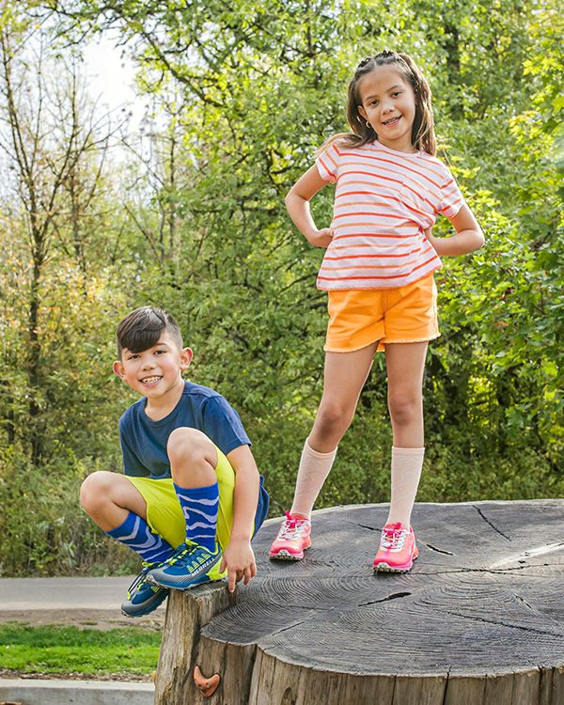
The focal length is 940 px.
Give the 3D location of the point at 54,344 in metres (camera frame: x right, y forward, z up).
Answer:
(-1.97, 8.12, 0.07)

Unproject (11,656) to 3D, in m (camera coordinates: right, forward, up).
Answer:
(-1.35, 4.70, -1.52)

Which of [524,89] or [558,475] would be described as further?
[524,89]

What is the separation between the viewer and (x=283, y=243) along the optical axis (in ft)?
24.4

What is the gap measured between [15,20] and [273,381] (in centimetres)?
421

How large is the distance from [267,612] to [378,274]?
98cm

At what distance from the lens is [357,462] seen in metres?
7.03

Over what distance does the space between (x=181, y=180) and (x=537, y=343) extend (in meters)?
6.05

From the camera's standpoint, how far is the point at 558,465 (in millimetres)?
7555

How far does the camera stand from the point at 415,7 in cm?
830

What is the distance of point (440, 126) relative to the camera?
7027 millimetres

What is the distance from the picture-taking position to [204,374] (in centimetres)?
683

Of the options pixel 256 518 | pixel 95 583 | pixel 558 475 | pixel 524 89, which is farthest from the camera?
pixel 524 89

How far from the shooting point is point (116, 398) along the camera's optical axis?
791cm

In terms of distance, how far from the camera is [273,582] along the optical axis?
2615mm

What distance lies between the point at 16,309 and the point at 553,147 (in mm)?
5518

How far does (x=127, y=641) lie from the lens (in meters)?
5.00

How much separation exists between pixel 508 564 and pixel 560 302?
189cm

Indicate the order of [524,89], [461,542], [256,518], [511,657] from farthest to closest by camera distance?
[524,89]
[461,542]
[256,518]
[511,657]

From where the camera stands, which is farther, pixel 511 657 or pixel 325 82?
pixel 325 82

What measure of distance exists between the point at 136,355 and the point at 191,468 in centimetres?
37

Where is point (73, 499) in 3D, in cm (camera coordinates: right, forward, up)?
(-158, 716, -112)
